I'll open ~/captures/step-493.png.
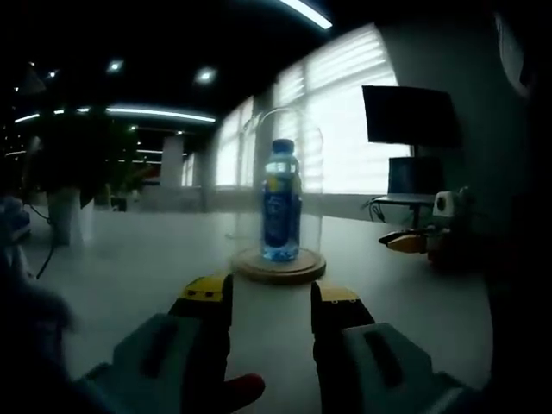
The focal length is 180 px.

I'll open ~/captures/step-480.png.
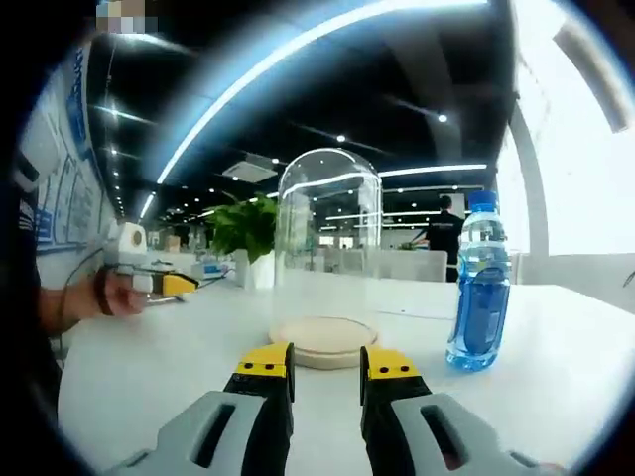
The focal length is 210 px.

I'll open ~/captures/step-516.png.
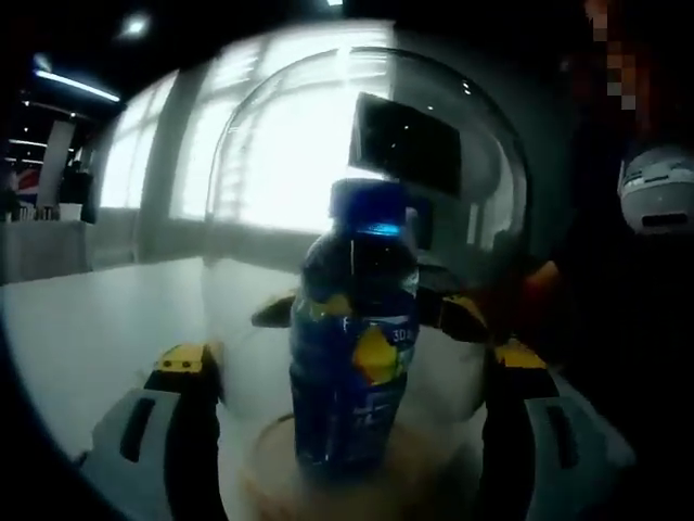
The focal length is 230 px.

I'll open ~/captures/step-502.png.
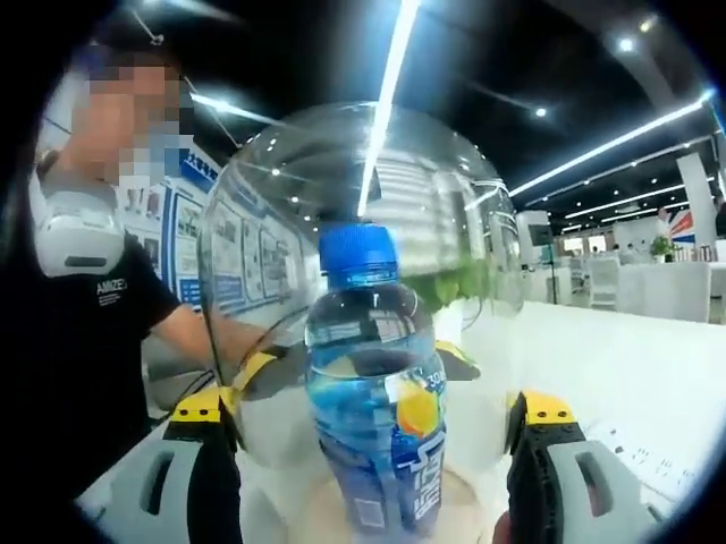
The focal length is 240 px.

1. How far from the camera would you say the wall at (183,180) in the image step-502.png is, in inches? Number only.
63.3
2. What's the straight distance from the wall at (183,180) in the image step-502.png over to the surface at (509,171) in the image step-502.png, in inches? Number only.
178.2
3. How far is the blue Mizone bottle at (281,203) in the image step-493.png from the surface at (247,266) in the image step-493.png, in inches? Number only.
4.7
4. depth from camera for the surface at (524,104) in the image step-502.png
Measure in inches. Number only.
70.3
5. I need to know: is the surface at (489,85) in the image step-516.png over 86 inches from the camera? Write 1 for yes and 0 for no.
0
